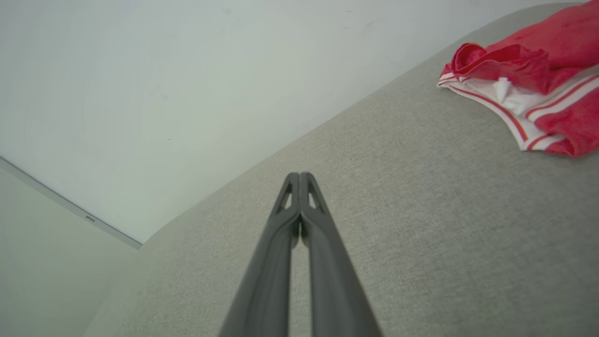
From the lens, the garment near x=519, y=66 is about 17.4 centimetres away.
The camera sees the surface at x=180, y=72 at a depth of 60.4 centimetres.
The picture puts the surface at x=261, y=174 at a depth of 46.0 centimetres.
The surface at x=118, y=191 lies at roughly 87.6 centimetres from the camera.
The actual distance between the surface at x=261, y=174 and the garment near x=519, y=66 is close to 39.3 centimetres.
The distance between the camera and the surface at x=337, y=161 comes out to 31.3 centimetres.
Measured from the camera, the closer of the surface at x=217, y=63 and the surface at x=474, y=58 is the surface at x=474, y=58.
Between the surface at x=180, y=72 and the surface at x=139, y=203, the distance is 60.1 centimetres.
